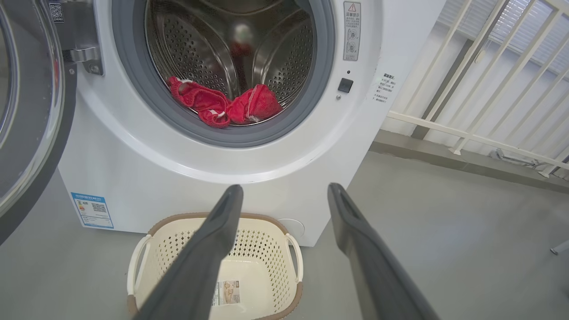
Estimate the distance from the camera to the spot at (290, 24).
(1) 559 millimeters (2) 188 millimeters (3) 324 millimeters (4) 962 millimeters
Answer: (1)
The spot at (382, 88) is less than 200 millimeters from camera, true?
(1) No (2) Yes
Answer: (1)
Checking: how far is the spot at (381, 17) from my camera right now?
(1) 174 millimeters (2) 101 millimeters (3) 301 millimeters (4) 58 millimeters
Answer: (3)
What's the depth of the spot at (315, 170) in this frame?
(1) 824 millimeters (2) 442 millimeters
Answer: (2)
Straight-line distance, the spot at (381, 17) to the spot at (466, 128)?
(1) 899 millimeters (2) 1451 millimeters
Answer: (2)
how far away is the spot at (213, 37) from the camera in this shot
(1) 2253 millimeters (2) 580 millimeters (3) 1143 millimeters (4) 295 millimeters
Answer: (2)
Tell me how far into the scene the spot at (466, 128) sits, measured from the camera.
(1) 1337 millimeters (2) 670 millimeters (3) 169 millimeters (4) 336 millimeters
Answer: (1)
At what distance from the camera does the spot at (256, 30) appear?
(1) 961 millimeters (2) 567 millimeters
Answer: (2)
